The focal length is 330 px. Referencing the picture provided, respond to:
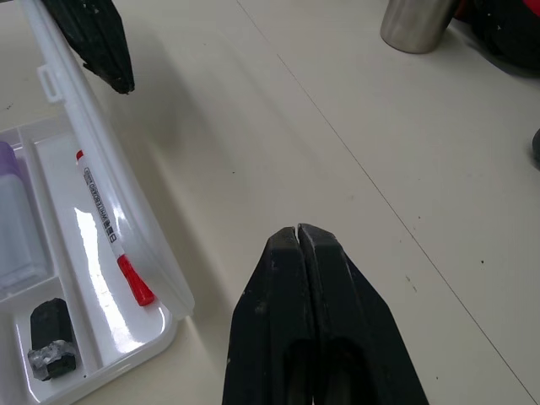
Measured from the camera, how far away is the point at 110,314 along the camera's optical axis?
21.7cm

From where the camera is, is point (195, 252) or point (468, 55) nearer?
point (195, 252)

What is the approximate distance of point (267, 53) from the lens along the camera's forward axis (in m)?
0.399

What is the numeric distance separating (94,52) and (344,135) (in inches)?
9.18

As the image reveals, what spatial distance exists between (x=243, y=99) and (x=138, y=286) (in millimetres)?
220

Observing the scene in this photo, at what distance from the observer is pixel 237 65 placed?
38.0 cm

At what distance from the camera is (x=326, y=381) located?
6.2 centimetres

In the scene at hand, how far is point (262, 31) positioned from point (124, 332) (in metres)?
0.380

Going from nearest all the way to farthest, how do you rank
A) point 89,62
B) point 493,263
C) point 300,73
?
point 89,62, point 493,263, point 300,73

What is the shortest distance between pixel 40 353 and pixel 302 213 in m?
0.199

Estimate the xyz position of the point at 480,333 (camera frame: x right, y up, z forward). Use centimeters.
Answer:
(15.9, -9.6, 24.3)

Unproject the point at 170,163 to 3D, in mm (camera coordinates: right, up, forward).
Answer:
(-83, 35, 290)

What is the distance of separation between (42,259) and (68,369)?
0.080 m

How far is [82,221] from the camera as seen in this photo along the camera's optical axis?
0.250m

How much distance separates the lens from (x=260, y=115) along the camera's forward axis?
339mm

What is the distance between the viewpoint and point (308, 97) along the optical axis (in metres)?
0.366

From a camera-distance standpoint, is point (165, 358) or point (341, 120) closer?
point (165, 358)

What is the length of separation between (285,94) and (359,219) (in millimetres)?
165

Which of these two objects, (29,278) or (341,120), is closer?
(29,278)

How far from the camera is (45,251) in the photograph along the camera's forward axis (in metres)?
0.234

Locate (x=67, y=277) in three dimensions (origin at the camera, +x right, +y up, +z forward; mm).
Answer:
(-136, -51, 226)

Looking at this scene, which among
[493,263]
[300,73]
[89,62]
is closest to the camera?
[89,62]

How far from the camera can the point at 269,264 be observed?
0.241 feet
